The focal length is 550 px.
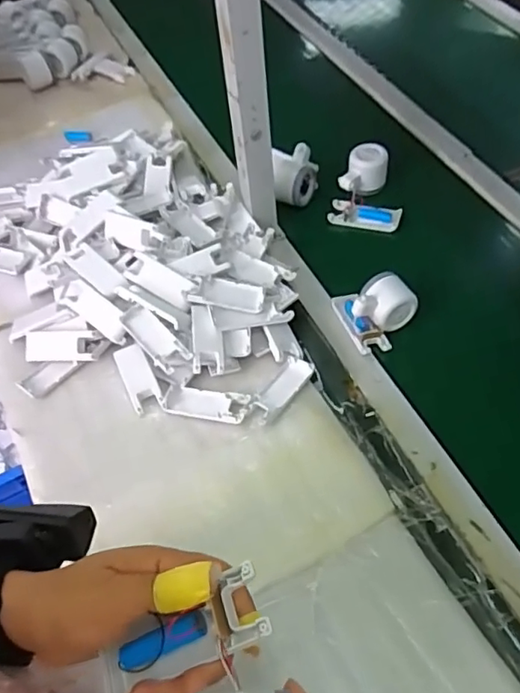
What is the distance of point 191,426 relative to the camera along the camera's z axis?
2.164 feet

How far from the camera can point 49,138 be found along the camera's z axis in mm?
1097

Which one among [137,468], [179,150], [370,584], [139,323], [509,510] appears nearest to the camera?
[370,584]

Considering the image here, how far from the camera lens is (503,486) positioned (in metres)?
0.80

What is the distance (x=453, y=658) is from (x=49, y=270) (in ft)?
2.24

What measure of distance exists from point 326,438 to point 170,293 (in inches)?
10.85

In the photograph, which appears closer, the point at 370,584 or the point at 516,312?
the point at 370,584

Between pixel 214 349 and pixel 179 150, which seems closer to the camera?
pixel 214 349

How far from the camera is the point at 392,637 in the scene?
1.574 ft

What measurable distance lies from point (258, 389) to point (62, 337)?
271 millimetres

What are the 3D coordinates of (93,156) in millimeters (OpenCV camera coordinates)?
(-264, -276, 955)

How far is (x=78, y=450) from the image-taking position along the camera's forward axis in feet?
2.16

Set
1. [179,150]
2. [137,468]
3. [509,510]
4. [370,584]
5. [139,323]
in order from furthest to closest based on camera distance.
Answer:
[179,150] → [509,510] → [139,323] → [137,468] → [370,584]

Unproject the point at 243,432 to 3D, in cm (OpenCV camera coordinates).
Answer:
(-2.0, 11.1, 64.1)

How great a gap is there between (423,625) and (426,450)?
19.5 cm

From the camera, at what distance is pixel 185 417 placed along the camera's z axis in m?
0.67

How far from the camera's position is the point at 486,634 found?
18.79 inches

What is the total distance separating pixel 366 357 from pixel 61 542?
482mm

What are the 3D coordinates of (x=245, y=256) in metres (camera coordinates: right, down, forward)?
(-0.020, -0.104, 0.784)

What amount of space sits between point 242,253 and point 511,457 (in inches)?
19.28

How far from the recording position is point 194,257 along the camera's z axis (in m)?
0.77

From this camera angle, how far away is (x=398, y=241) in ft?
2.83

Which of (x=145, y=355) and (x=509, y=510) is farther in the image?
(x=509, y=510)
